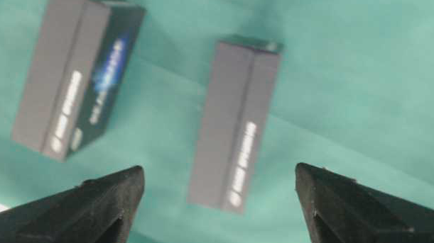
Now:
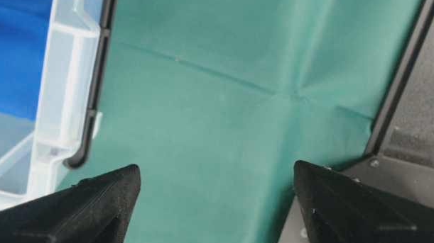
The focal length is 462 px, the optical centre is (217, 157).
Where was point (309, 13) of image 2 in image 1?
out of view
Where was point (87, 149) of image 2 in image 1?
out of view
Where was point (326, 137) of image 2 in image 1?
out of view
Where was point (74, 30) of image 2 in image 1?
out of view
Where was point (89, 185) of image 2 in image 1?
on the gripper
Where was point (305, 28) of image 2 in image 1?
out of view
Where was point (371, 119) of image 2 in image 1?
out of view
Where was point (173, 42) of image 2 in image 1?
out of view
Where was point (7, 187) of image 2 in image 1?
out of view
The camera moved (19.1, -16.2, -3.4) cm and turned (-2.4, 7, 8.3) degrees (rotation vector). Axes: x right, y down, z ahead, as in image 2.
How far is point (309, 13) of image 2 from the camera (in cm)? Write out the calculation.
In image 1: out of view, so can't triangulate
Estimated depth ≈ 40.8 cm
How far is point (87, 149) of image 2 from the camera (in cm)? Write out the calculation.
In image 1: out of view, so can't triangulate
Estimated depth ≈ 34.6 cm
